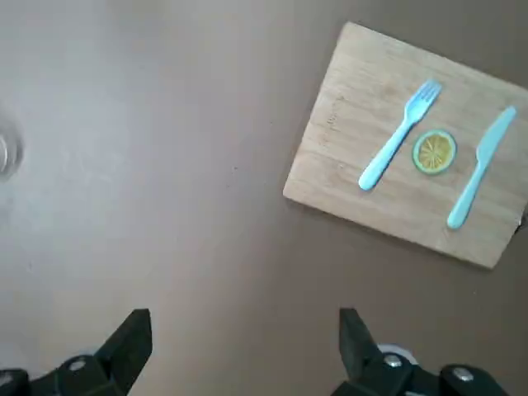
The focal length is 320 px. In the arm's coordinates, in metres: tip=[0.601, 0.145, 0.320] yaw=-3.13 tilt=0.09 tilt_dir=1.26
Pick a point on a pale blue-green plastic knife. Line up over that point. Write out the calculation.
Pale blue-green plastic knife: at (488, 144)
Where the gripper would land: (266, 193)
Offset right in the image ≈ 0.303 m
Offset up in the image ≈ 0.068 m
Image right, in the arm's axes = (cos(yaw), sin(yaw)) = (cos(-3.13), sin(-3.13)) = (-1.000, -0.012)
Image up, in the arm's axes = (-sin(yaw), cos(yaw)) = (0.012, -1.000)
Move = offset right · image right + offset up · image up = 0.303 · (-1.000, -0.012) + 0.068 · (0.012, -1.000) = (-0.302, -0.072) m
New position = tip + move = (0.601, 0.145) + (-0.302, -0.072) = (0.299, 0.073) m
Distance to move = √((-0.302)² + (-0.072)²) = 0.310 m
Lined up before moving (within 0.02 m)? 0.310 ≥ 0.02, so no
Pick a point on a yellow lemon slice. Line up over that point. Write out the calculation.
Yellow lemon slice: at (435, 148)
Where the gripper would land: (266, 193)
Offset right in the image ≈ 0.230 m
Offset up in the image ≈ 0.064 m
Image right, in the arm's axes = (cos(yaw), sin(yaw)) = (cos(-3.13), sin(-3.13)) = (-1.000, -0.012)
Image up, in the arm's axes = (-sin(yaw), cos(yaw)) = (0.012, -1.000)
Move = offset right · image right + offset up · image up = 0.230 · (-1.000, -0.012) + 0.064 · (0.012, -1.000) = (-0.229, -0.067) m
New position = tip + move = (0.601, 0.145) + (-0.229, -0.067) = (0.372, 0.078) m
Distance to move = √((-0.229)² + (-0.067)²) = 0.239 m
Lined up before moving (within 0.02 m)? 0.239 ≥ 0.02, so no
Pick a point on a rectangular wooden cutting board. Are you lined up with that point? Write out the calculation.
Rectangular wooden cutting board: at (376, 70)
Where the gripper would land: (266, 193)
Offset right in the image ≈ 0.146 m
Offset up in the image ≈ 0.164 m
Image right, in the arm's axes = (cos(yaw), sin(yaw)) = (cos(-3.13), sin(-3.13)) = (-1.000, -0.012)
Image up, in the arm's axes = (-sin(yaw), cos(yaw)) = (0.012, -1.000)
Move = offset right · image right + offset up · image up = 0.146 · (-1.000, -0.012) + 0.164 · (0.012, -1.000) = (-0.144, -0.166) m
New position = tip + move = (0.601, 0.145) + (-0.144, -0.166) = (0.457, -0.021) m
Distance to move = √((-0.144)² + (-0.166)²) = 0.220 m
Lined up (within 0.02 m)? 0.220 ≥ 0.02, so no
